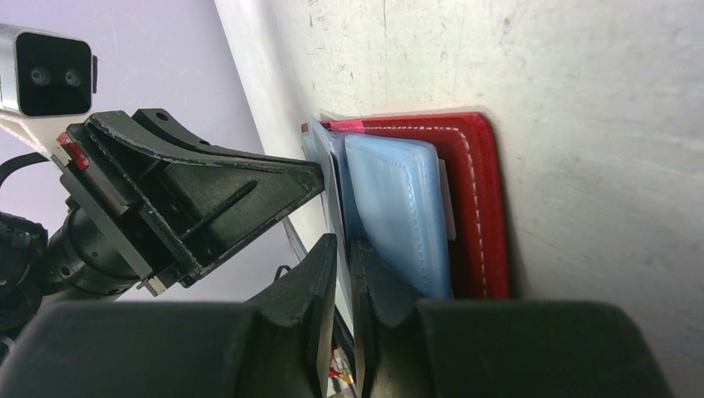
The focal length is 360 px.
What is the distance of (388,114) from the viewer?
0.105m

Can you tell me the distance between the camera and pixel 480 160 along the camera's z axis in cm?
6.7

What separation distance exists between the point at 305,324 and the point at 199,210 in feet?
0.495

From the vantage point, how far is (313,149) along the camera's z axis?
0.643 ft

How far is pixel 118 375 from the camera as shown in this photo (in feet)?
0.095

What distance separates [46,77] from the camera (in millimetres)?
190

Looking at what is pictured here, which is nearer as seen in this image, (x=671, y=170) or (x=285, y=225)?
(x=671, y=170)

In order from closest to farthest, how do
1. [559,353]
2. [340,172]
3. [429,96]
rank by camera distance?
[559,353] → [429,96] → [340,172]

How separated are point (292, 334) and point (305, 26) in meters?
0.137

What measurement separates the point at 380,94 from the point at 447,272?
2.12 inches

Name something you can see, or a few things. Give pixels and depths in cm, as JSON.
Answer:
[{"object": "holder", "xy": [481, 207], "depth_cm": 7.1}]

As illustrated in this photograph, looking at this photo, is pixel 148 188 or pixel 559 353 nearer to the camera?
pixel 559 353

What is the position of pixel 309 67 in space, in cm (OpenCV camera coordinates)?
(-1.9, -6.1, 16.8)

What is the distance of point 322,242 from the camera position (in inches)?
5.13

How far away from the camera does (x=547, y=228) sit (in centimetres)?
6.1

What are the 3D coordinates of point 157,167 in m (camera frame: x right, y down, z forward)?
(-0.103, -0.016, 0.192)

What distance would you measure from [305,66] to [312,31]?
1.23 inches

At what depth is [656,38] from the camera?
37mm
